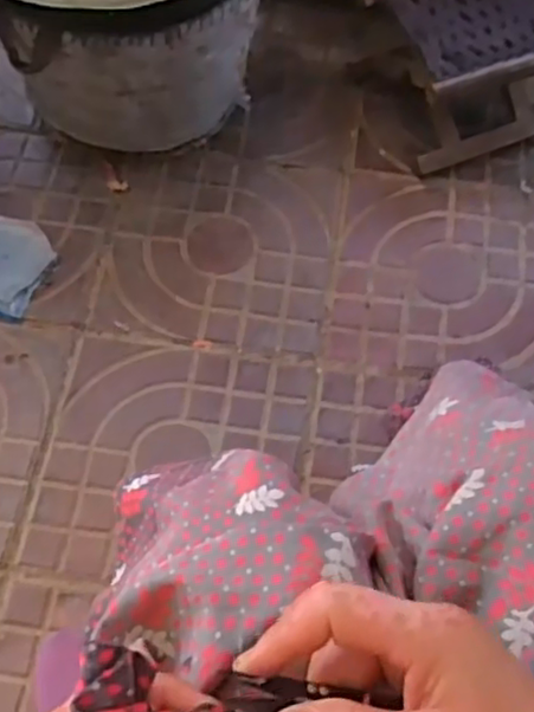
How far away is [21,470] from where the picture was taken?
92.5 centimetres

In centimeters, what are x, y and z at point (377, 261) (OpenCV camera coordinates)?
(15.4, -13.2, 108.1)

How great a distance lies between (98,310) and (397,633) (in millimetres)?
814

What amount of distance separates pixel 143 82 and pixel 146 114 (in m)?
0.06

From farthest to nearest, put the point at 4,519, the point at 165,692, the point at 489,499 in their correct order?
the point at 4,519
the point at 489,499
the point at 165,692

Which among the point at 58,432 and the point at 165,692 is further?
the point at 58,432

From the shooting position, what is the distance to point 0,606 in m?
0.85

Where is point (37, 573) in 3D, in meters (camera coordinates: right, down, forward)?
(-0.258, 0.244, 0.869)

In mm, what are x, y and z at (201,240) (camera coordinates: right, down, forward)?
(-91, -161, 1083)

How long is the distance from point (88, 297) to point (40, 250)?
0.323 ft

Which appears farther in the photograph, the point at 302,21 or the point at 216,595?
the point at 302,21

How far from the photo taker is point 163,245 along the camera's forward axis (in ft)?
3.54

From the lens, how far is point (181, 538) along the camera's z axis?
0.41 m

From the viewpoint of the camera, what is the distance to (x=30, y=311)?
3.359 ft

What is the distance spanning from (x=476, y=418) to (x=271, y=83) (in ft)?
2.92

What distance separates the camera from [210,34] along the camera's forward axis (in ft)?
3.14

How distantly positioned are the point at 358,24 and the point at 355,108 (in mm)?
189

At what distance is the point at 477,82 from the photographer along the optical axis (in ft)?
3.32

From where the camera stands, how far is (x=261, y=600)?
13.88 inches

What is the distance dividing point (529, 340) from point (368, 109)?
45.9cm

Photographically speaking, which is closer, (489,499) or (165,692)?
(165,692)

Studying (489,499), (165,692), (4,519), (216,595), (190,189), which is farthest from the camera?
(190,189)

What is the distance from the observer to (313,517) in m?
0.40
